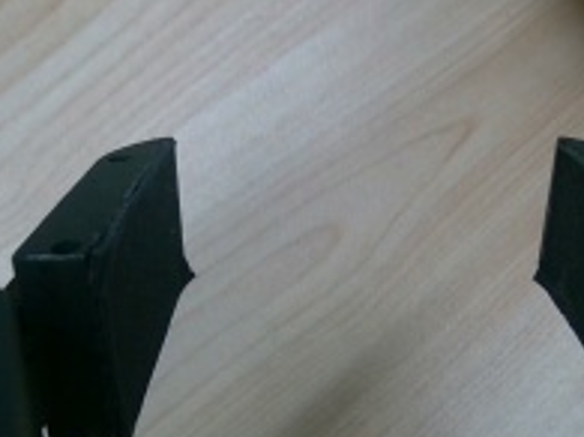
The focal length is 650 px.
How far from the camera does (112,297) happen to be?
0.08 m

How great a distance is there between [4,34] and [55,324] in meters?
0.13

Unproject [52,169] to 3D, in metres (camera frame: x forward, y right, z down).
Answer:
(0.169, -0.061, -0.013)

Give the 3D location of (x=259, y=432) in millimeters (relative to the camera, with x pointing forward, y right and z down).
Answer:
(146, -7, 48)

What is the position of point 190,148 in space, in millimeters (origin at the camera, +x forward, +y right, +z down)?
(172, -26, -18)

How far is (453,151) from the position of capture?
0.566 feet

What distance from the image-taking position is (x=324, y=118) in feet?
0.58

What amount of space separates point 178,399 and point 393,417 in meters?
0.05

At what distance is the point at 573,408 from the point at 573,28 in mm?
110

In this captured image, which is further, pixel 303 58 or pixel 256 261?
pixel 303 58

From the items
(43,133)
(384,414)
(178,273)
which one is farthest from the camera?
(43,133)

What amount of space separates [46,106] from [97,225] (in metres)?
0.11

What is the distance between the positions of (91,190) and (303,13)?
11.5 cm

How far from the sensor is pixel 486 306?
0.16 metres

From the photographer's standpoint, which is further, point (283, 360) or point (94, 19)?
point (94, 19)

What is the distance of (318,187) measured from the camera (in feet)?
0.55

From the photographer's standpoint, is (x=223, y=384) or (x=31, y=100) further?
(x=31, y=100)

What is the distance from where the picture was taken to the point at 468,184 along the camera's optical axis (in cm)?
16.9

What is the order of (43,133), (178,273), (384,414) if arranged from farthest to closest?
(43,133) → (384,414) → (178,273)

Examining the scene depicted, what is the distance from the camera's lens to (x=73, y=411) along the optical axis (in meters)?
0.08

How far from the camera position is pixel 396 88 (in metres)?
0.18

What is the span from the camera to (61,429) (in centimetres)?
8.3

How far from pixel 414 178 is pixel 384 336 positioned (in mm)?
43
